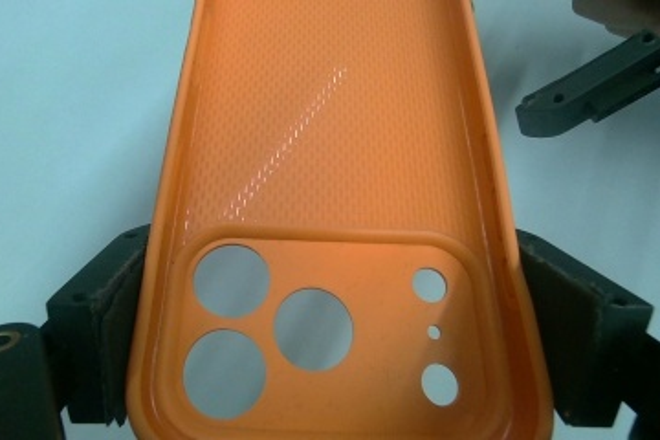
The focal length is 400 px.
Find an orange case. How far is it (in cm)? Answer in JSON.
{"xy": [334, 169], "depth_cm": 9.5}
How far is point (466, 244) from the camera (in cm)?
9.0
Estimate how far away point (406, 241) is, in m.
0.09
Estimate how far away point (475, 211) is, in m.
0.09
